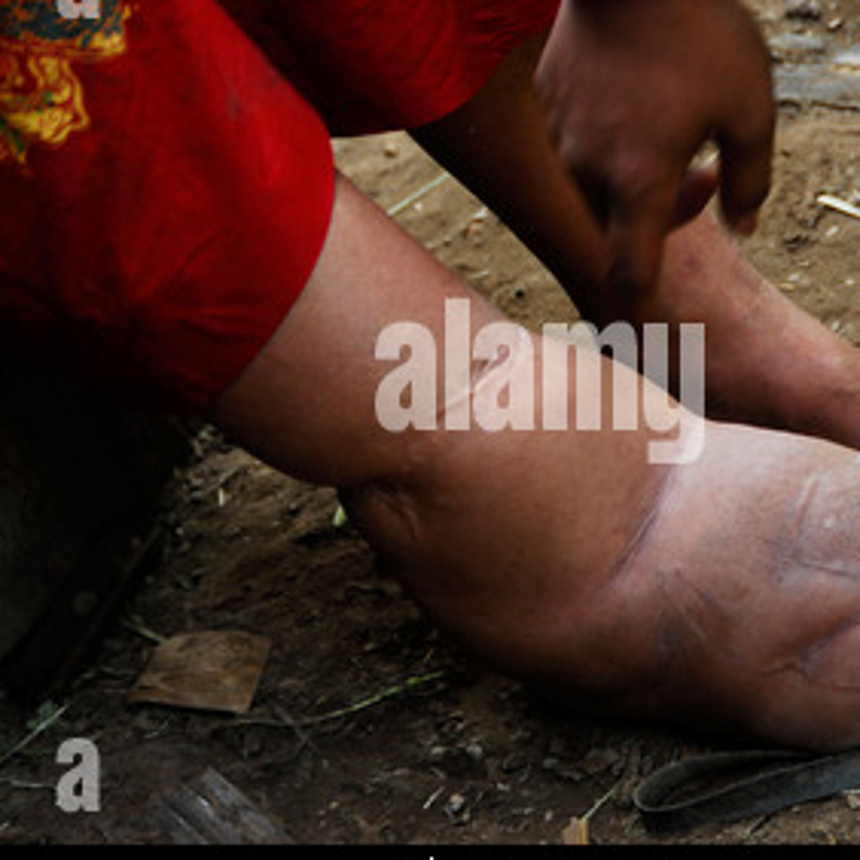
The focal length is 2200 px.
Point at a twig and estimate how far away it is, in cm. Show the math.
Position in the image: (346, 709)
Edge pixels: (236, 724), (443, 675)
Span in pixels = √((443 - 236)² + (724 - 675)²) = 213 px
Real span ≈ 8.9 cm
Depth = focal length · real span / span in pixels = 2200 · 8.9 / 213 = 91.9 cm
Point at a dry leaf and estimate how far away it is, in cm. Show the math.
Position in the image: (205, 672)
Edge pixels: (132, 687), (266, 657)
Span in pixels = √((266 - 132)² + (687 - 657)²) = 137 px
Real span ≈ 5.9 cm
Depth = focal length · real span / span in pixels = 2200 · 5.9 / 137 = 94.7 cm
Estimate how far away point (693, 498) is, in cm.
81.9
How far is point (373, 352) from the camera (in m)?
0.778
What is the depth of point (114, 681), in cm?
94.9
